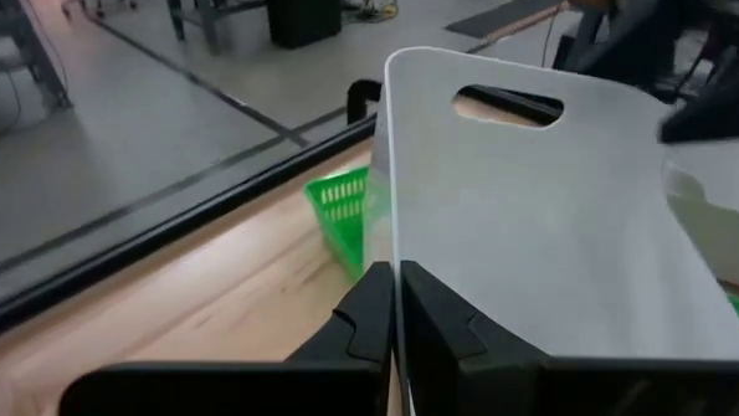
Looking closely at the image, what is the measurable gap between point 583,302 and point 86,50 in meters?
4.639

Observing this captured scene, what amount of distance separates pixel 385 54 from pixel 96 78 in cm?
237.5

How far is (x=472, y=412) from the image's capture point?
0.177 feet

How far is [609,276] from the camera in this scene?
21.6 cm

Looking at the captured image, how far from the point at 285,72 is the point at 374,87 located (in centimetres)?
278.2

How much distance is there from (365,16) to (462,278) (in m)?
4.659

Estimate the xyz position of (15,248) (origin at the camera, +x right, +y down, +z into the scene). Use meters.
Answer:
(-1.572, 0.182, 1.734)

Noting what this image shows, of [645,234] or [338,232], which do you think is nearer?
[645,234]

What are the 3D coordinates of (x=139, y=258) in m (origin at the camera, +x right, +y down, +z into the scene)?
(-0.234, 0.052, 0.402)

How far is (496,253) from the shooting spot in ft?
0.713

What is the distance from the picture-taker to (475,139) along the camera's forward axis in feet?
0.717

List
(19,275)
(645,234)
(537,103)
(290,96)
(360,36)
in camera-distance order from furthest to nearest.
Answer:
(360,36) → (290,96) → (19,275) → (537,103) → (645,234)

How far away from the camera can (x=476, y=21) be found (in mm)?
3826

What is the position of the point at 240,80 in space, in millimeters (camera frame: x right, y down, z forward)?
(-987, -977, 3053)

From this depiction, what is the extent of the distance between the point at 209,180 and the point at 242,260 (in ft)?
6.132

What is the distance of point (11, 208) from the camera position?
1937mm

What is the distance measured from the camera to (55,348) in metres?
0.327

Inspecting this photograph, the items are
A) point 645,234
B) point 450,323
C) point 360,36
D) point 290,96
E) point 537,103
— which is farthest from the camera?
point 360,36

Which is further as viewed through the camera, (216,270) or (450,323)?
(216,270)

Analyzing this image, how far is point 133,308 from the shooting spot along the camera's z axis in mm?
360

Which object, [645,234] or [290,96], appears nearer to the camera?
[645,234]

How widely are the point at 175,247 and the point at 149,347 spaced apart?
116mm

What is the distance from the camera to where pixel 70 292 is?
36.3 centimetres
